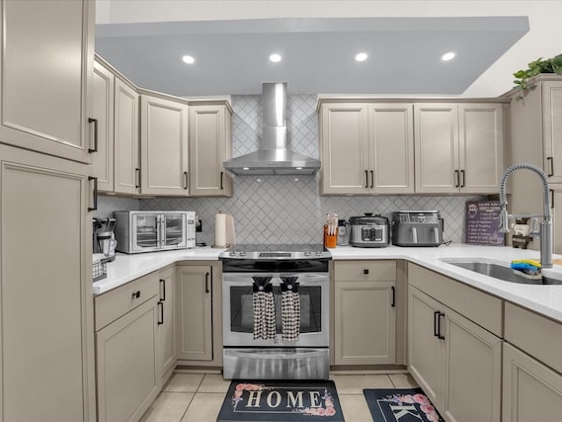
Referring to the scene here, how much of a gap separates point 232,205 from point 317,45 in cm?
159

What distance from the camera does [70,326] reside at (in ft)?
3.77

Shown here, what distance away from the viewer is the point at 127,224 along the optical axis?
92.3 inches

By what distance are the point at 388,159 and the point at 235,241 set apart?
1.61m

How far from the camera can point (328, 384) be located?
2.15 m

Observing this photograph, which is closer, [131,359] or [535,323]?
[535,323]

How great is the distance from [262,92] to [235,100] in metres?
0.31

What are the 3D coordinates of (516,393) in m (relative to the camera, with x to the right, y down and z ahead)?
(0.85, 0.66, 1.07)

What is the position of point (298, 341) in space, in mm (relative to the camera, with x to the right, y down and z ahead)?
(132, 952, 2200)

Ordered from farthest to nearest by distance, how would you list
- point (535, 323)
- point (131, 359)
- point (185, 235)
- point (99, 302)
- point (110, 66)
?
point (185, 235) > point (110, 66) > point (131, 359) > point (99, 302) > point (535, 323)

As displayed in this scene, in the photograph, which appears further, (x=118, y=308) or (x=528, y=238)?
(x=528, y=238)

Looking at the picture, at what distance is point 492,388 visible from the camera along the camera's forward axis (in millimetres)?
1203

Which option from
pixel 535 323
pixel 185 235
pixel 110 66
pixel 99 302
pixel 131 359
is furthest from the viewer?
pixel 185 235

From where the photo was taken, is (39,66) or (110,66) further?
(110,66)

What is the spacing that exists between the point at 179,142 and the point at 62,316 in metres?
1.82

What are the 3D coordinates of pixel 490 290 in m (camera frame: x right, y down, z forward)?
(0.83, 0.31, 1.18)

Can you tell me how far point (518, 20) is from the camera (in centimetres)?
195

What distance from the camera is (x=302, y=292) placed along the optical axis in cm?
222

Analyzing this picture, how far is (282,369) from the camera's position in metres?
2.18

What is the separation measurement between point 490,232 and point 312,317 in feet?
6.05

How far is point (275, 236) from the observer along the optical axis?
9.75 ft

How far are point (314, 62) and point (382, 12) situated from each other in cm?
119

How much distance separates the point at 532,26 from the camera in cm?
291
